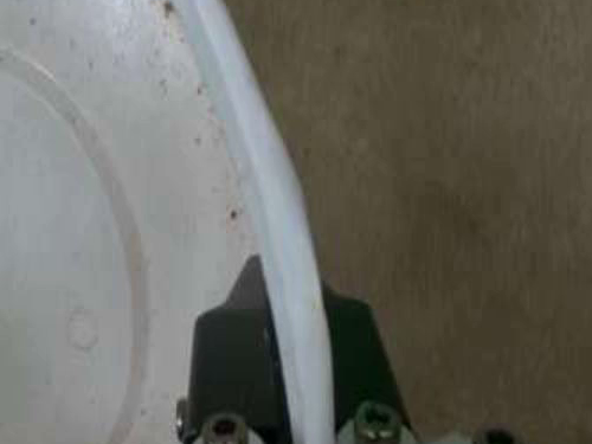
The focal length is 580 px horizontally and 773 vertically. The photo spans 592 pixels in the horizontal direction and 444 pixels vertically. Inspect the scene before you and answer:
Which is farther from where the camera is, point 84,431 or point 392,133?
point 392,133

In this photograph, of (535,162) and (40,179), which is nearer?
(40,179)

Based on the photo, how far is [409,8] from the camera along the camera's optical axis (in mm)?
670

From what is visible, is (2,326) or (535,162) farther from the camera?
(535,162)

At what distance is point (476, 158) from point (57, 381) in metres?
0.576

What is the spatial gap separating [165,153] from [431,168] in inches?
21.87

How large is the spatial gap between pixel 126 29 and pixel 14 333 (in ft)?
0.276

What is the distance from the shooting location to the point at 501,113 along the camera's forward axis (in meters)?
0.667

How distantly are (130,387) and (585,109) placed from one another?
60.2cm

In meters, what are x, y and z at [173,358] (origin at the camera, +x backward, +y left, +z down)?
(-0.178, 0.039, 0.032)

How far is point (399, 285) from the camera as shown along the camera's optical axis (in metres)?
0.714

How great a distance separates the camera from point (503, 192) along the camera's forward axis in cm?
67.6

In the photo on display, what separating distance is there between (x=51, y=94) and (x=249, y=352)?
3.93 inches

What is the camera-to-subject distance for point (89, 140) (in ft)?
0.558

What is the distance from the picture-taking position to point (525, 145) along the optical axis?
0.665 m

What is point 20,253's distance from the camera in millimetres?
176

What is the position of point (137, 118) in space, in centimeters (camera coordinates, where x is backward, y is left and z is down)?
(-16.8, 4.7, -2.3)

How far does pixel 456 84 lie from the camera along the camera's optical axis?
67.2cm

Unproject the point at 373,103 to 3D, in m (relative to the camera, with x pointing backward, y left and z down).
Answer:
(-0.692, -0.088, -0.103)

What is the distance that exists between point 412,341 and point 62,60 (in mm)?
609

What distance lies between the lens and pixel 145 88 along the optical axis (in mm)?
166
